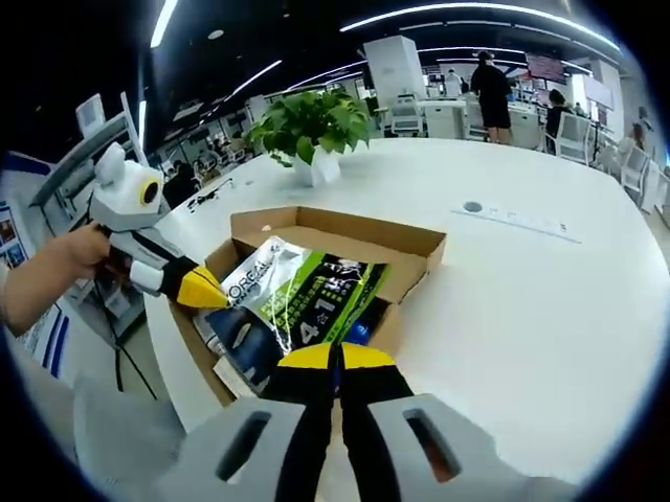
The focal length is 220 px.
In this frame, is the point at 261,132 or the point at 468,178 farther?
the point at 261,132

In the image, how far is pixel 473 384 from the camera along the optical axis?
158 mm

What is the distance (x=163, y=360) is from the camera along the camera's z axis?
270mm

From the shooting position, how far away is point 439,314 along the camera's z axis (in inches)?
9.38

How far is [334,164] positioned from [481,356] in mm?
634

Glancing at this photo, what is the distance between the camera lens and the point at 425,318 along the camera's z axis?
241 mm

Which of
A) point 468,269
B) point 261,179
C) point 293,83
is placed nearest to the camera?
point 468,269

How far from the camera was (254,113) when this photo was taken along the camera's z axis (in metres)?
5.377

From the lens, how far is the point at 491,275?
0.827 ft

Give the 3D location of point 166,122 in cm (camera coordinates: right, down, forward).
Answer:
(-462.4, -342.5, 398.8)

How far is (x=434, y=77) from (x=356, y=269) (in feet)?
20.673

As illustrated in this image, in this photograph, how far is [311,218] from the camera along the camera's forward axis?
42.4 centimetres

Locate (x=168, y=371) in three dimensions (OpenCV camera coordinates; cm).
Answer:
(-28.5, 21.3, 24.9)

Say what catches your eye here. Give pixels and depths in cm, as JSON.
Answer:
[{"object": "small round inset", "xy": [473, 207], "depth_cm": 38.1}, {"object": "open cardboard shoe box", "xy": [345, 225], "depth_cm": 37.5}, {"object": "potted green plant", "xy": [308, 120], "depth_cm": 51.3}]

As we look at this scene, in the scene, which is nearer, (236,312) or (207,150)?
(236,312)

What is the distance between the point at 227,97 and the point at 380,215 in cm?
664.5

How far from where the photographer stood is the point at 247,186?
943 mm

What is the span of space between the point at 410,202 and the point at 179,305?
0.490 metres
